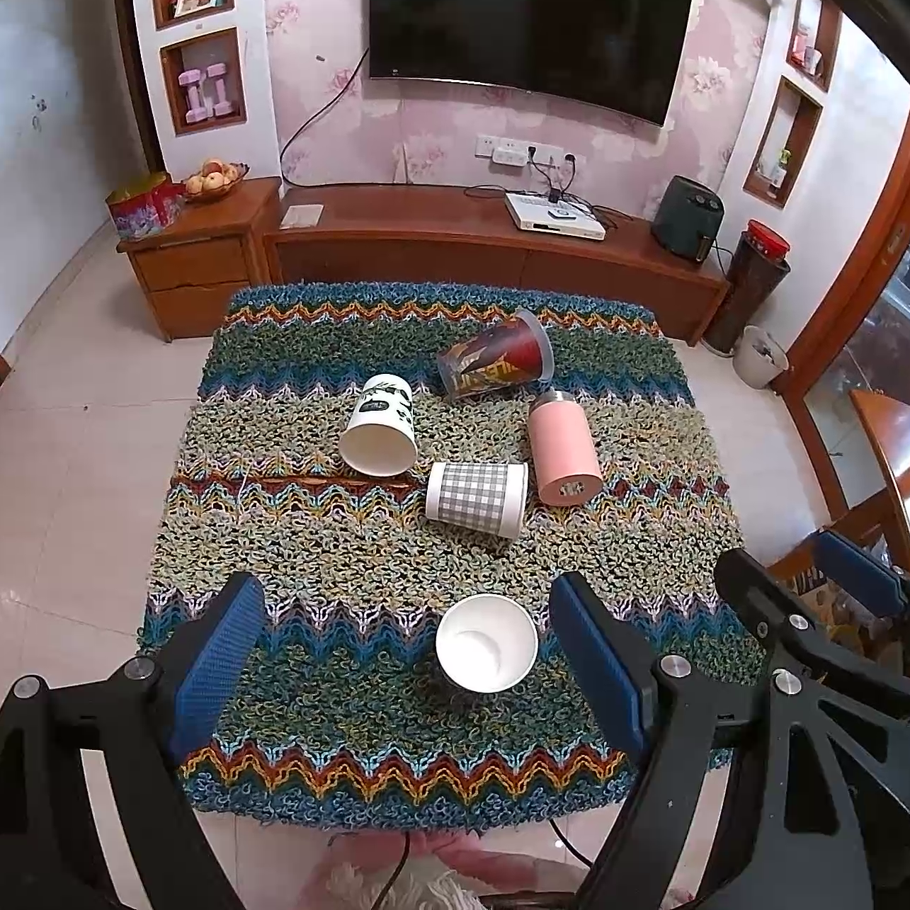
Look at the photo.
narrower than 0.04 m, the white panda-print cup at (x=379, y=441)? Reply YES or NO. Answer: NO.
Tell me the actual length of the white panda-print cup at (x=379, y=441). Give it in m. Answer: 0.100 m.
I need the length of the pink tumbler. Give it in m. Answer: 0.118 m.
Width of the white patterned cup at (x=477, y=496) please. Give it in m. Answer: 0.057 m.
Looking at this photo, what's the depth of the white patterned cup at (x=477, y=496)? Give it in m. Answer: 0.364 m.
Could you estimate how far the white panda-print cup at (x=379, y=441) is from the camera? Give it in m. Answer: 0.395 m.
